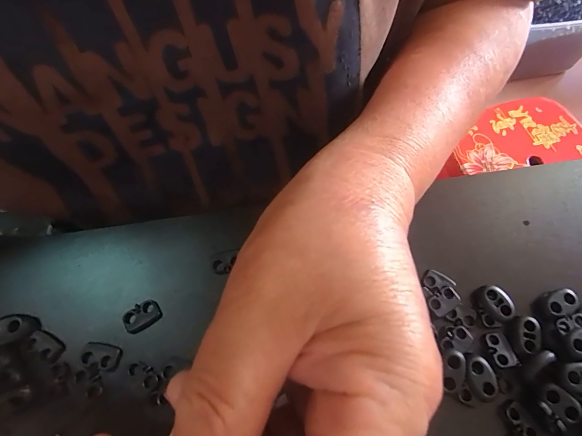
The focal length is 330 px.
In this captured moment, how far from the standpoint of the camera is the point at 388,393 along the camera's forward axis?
71 mm

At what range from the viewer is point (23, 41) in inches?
5.72

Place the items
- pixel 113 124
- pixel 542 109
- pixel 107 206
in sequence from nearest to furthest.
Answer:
pixel 113 124, pixel 107 206, pixel 542 109

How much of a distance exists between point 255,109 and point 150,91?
2.07 inches

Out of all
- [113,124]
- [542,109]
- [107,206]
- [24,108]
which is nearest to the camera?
[24,108]

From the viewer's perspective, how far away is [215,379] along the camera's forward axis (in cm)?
8.2

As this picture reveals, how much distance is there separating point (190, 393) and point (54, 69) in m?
0.152

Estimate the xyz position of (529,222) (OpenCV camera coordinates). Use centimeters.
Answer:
(15.0, 0.3, 19.6)

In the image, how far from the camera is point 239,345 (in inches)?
3.27

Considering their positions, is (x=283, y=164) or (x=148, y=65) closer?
(x=148, y=65)

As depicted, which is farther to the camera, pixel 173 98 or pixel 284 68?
pixel 173 98

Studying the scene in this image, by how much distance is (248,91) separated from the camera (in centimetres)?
17.2

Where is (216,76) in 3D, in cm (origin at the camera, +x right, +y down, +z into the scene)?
(-3.7, -7.1, 16.9)

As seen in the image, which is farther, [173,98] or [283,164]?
[283,164]

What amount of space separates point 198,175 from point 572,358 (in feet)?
0.743

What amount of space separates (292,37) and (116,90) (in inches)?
3.57

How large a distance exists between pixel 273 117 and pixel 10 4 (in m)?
0.112

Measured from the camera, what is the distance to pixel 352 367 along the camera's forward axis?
74 millimetres

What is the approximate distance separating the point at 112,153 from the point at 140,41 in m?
0.065

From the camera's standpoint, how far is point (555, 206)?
202 mm

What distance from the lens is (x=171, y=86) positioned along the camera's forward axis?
0.173 metres

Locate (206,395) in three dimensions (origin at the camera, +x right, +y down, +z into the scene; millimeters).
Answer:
(-20, 43, 82)

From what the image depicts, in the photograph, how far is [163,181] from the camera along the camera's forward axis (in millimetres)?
209
